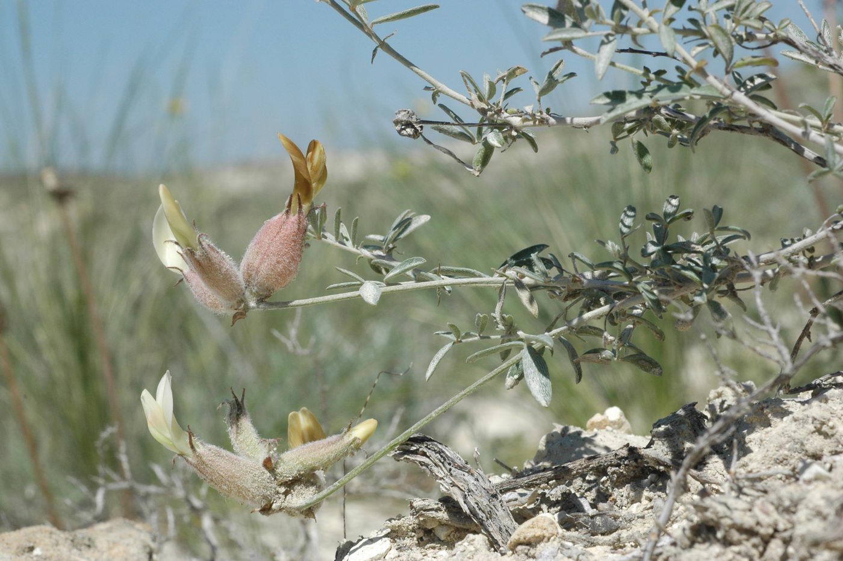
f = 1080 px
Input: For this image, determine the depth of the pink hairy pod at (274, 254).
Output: ~16.2 centimetres
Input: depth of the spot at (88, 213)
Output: ~44.3 centimetres
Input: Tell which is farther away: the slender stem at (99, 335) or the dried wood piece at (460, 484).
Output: The slender stem
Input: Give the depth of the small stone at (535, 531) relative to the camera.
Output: ~15.6 centimetres
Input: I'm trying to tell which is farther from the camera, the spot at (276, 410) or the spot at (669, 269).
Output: The spot at (276, 410)
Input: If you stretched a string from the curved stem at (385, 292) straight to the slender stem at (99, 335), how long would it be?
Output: ~19.3 centimetres
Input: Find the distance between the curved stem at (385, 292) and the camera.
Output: ~15.9 centimetres
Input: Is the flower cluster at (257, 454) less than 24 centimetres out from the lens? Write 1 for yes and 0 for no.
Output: 1
